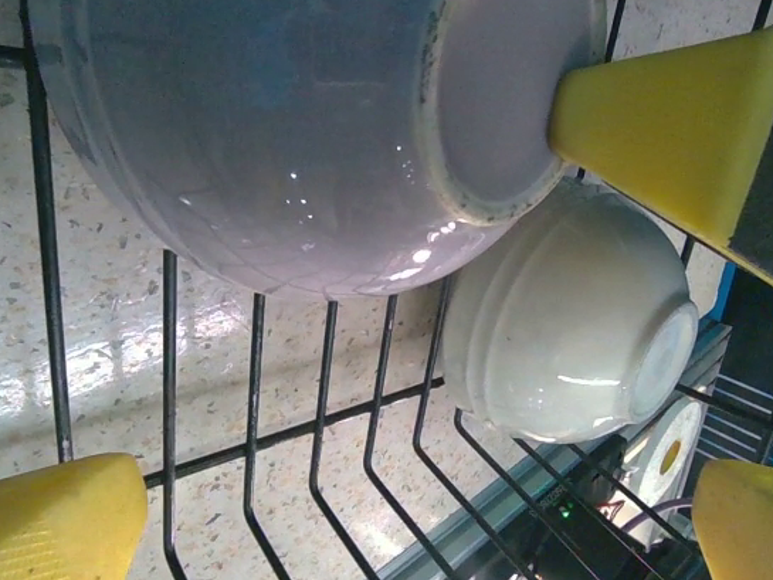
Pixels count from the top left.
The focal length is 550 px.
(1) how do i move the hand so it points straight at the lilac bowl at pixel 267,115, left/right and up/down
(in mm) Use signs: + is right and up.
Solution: [-22, 58]
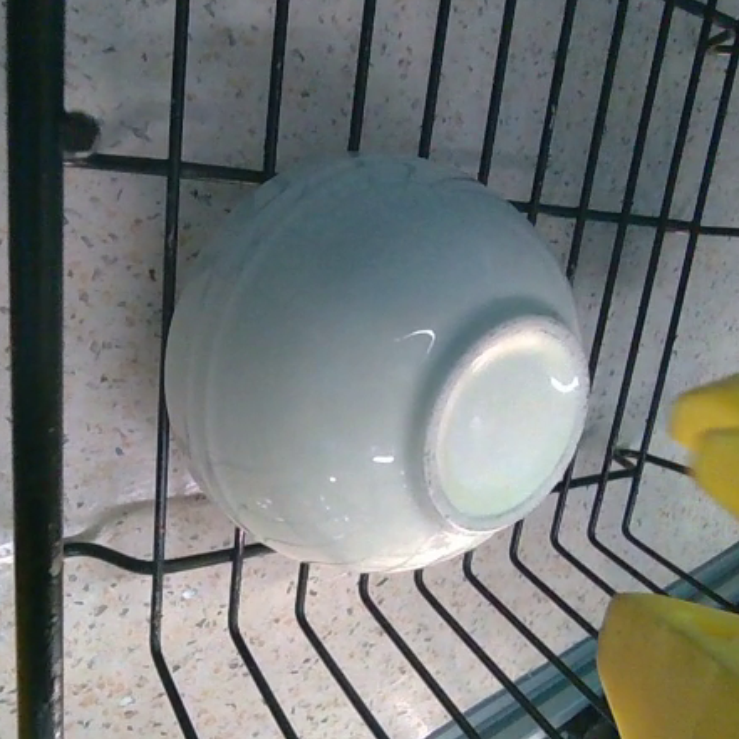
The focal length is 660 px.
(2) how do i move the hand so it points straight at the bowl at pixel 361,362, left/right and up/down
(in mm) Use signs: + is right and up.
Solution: [14, 19]
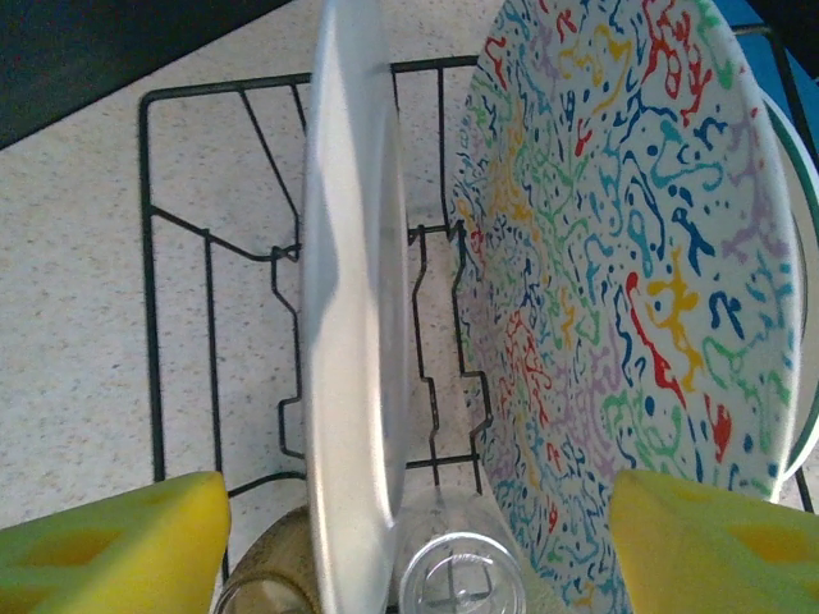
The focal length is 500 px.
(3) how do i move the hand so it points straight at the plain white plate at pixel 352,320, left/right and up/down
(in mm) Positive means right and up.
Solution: [-14, 23]
